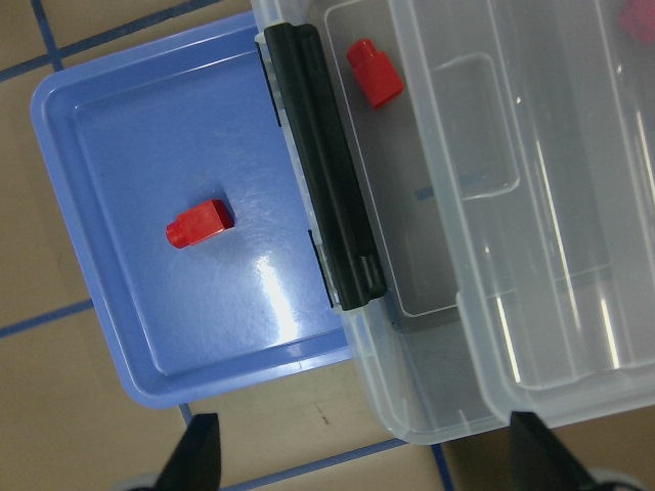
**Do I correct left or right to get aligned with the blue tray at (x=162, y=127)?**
Left.

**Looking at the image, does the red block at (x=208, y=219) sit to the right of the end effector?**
No.

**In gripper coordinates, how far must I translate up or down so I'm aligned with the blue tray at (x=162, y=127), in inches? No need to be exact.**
Up 6 in.

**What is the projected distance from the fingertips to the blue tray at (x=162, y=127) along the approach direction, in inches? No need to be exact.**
Around 13 in.

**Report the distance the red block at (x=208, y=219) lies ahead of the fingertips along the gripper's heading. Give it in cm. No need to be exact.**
Around 29 cm.

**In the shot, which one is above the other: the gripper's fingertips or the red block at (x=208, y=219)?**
The red block at (x=208, y=219).

